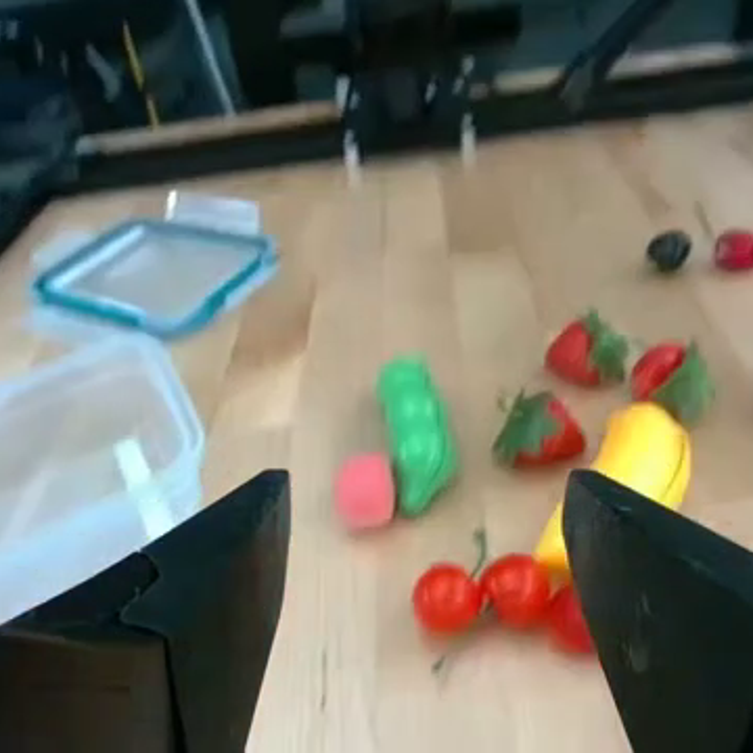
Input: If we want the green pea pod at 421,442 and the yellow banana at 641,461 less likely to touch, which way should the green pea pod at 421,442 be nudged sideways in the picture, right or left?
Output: left
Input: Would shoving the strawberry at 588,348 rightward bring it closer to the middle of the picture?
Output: no
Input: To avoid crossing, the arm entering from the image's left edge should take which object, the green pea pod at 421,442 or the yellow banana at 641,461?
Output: the green pea pod
